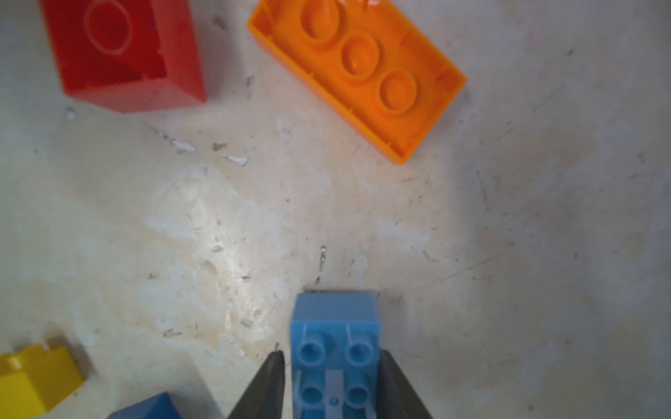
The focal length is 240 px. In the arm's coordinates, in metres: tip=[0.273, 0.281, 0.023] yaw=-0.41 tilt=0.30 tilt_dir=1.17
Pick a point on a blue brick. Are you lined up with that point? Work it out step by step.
Blue brick: at (334, 312)
Going straight down, the gripper lands at: (332, 356)
Offset right in the picture ≈ 0.000 m
Offset up in the picture ≈ 0.022 m
Picture right, in the arm's axes = (cos(yaw), sin(yaw)) = (cos(-0.41), sin(-0.41)) = (0.917, -0.399)
Picture up, in the arm's axes = (-sin(yaw), cos(yaw)) = (0.399, 0.917)
Move = offset right × picture right + offset up × picture up = 0.000 × (0.917, -0.399) + 0.022 × (0.399, 0.917) = (0.009, 0.020) m
Goal = tip + move = (0.273, 0.281) + (0.009, 0.020) = (0.282, 0.301) m
Length of the move = √(0.009² + 0.020²) = 0.022 m
Lined up (within 0.02 m)? 0.022 ≥ 0.02, so no
